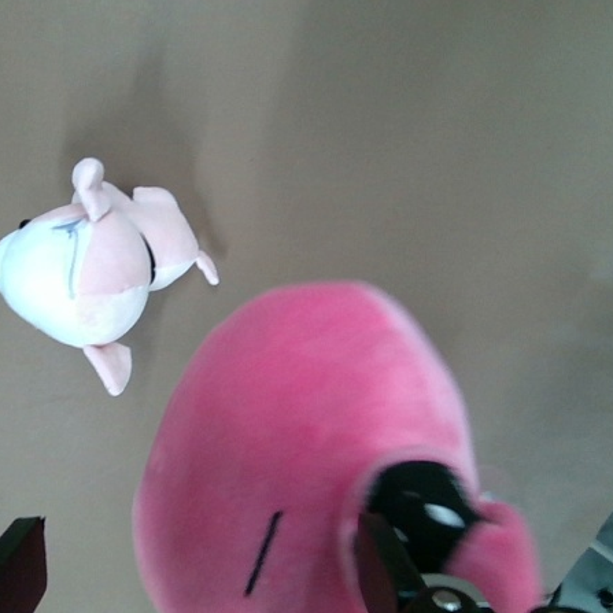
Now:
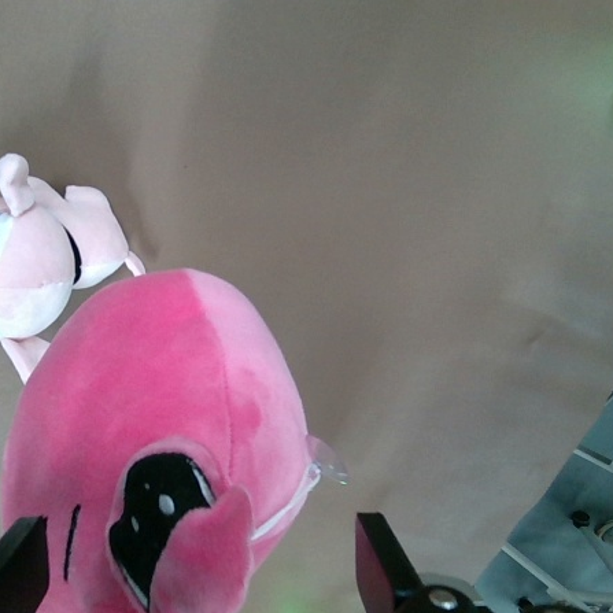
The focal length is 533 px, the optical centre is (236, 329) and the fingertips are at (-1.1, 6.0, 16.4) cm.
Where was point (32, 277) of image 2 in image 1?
[114, 283]
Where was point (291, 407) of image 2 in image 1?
[464, 415]
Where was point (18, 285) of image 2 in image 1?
[101, 292]
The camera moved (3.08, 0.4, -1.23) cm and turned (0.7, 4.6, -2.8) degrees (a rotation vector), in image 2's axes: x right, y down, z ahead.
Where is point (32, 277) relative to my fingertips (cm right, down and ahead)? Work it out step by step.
In image 1: (114, 283)
Lens distortion: small
With the camera's turn undone = (114, 283) rotated by (-0.7, -4.6, 2.8) degrees = (71, 282)
Disparity in x = 71 - 32 = 39 px
Pixels from centre = 71 - 236 = -165 px
Depth = (focal length * move right - pixels from centre * move ahead) / disparity = (533 * 3.08 - (-165) * (-1.23)) / 39 = (1641.64 - 202.95) / 39 = 1438.69 / 39 = 36.9 cm
Right of the camera = (x - centre x) * depth / focal length = (32 - 236) * 36.9 / 533 = -14.1 cm
Down from the camera = (y - centre y) * depth / focal length = (277 - 329) * 36.9 / 533 = -3.6 cm
From the fingertips = (right, down, depth) - fingertips = (-14.1, -3.6, 36.9) - (-1.1, 6.0, 16.4) = (-13.0, -9.6, 20.5) cm
If I closed now, would that point be between the fingertips? no
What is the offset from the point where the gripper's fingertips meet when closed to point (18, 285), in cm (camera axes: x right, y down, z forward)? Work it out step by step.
In image 1: (101, 292)
Lens distortion: small
With the camera's turn undone = (101, 292) rotated by (-0.7, -4.6, 2.8) degrees = (56, 290)
Disparity in x = 56 - 18 = 38 px
Pixels from centre = 56 - 236 = -180 px
Depth = (focal length * move right - pixels from centre * move ahead) / disparity = (533 * 3.08 - (-180) * (-1.23)) / 38 = (1641.64 - 221.4) / 38 = 1420.24 / 38 = 37.4 cm
Right of the camera = (x - centre x) * depth / focal length = (18 - 236) * 37.4 / 533 = -15.3 cm
Down from the camera = (y - centre y) * depth / focal length = (285 - 329) * 37.4 / 533 = -3.1 cm
From the fingertips = (right, down, depth) - fingertips = (-15.3, -3.1, 37.4) - (-1.1, 6.0, 16.4) = (-14.2, -9.1, 21.0) cm
If I closed now, would that point be between the fingertips? no
